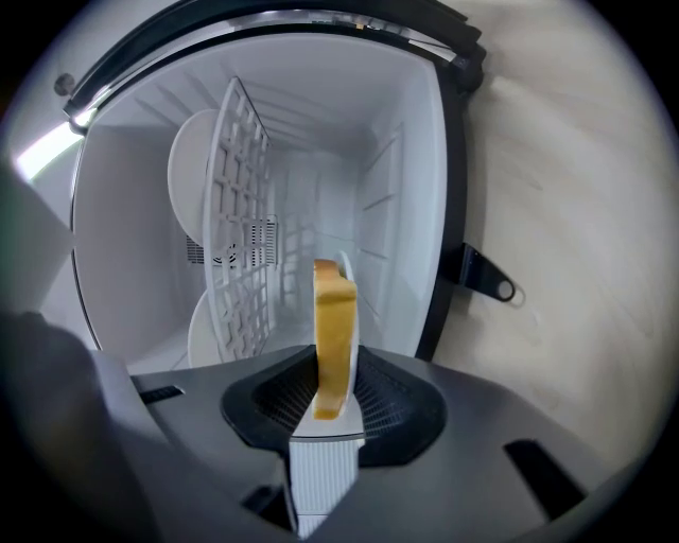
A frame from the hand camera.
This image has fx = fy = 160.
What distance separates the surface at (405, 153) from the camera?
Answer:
12 cm.
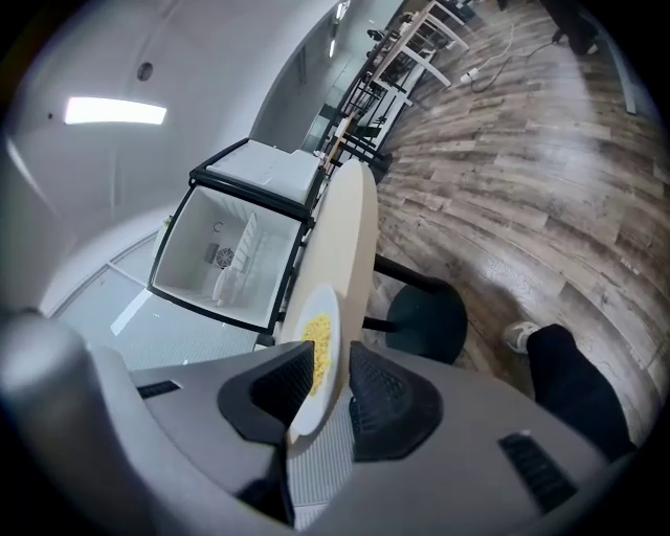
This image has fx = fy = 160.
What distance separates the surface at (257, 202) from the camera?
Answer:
50 cm.
